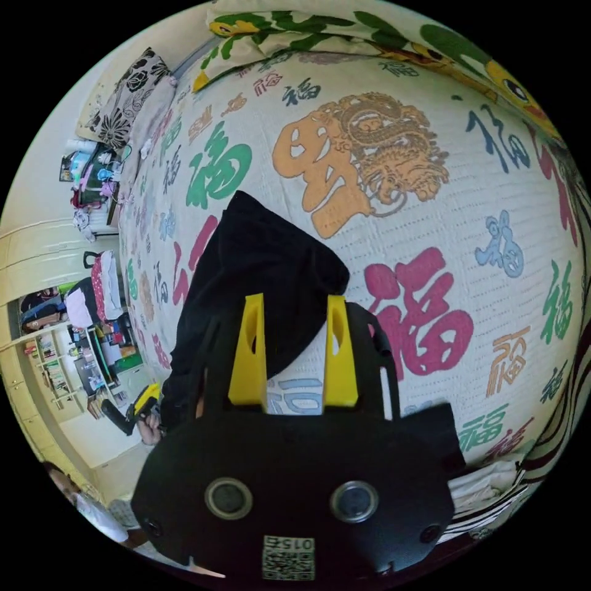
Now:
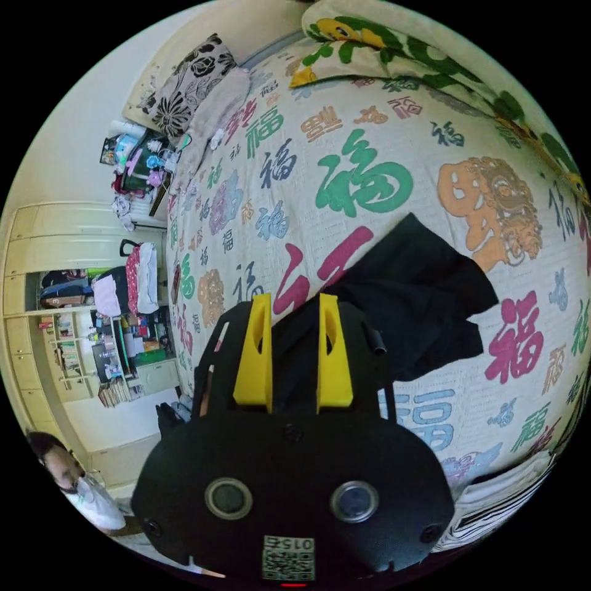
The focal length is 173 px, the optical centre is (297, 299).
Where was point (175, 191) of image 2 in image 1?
[121, 201]
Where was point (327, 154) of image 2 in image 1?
[195, 154]
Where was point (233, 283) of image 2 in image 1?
[153, 281]
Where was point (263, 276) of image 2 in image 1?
[164, 273]
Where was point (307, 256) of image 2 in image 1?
[183, 251]
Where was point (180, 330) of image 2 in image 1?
[137, 330]
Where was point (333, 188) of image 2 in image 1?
[195, 185]
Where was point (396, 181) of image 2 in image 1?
[238, 163]
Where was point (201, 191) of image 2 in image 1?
[136, 200]
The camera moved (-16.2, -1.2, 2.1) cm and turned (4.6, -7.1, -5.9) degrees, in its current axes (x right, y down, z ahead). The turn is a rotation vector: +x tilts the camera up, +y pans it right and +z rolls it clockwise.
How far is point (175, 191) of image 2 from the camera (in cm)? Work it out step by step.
Match in image 1: (121, 201)
Lens distortion: too large to triangulate
Depth by eye ~ 61.4 cm
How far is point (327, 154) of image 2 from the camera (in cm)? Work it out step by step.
Match in image 1: (195, 154)
Lens distortion: too large to triangulate
Depth by eye ~ 21.4 cm
